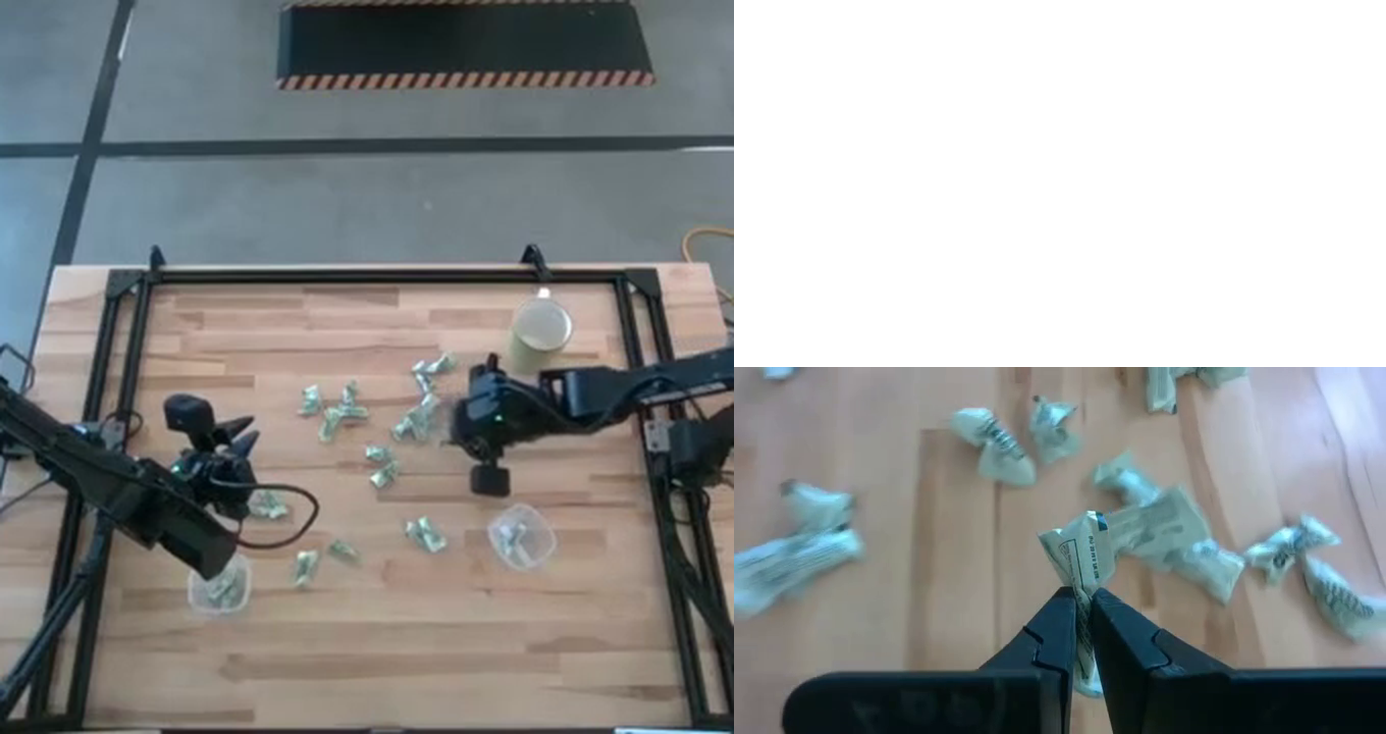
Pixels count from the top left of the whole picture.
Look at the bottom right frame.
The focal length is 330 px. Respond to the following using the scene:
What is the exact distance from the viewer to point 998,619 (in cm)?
17.1

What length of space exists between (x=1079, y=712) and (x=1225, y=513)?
141 millimetres

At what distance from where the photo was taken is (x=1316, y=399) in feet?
0.752

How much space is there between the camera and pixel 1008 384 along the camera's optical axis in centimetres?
20.9

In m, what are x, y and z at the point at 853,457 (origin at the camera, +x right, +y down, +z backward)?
(-0.116, -0.052, -0.187)

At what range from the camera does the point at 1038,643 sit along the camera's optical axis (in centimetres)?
6.8

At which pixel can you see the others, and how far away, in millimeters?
[1193, 545], 178 millimeters

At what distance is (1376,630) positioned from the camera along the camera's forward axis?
181mm

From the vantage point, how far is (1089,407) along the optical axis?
21.0 cm

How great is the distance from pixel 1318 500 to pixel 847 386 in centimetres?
30.0

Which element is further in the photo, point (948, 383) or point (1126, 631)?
point (948, 383)

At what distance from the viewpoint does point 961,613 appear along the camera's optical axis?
17.0cm

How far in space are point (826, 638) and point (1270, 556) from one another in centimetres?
23.9

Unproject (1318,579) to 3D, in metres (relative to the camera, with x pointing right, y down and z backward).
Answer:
(0.146, 0.017, -0.183)

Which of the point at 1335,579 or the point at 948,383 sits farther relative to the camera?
the point at 948,383

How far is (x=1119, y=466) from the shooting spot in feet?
0.629

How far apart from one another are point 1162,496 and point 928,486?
129 millimetres

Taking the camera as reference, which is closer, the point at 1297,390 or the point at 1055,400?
the point at 1055,400
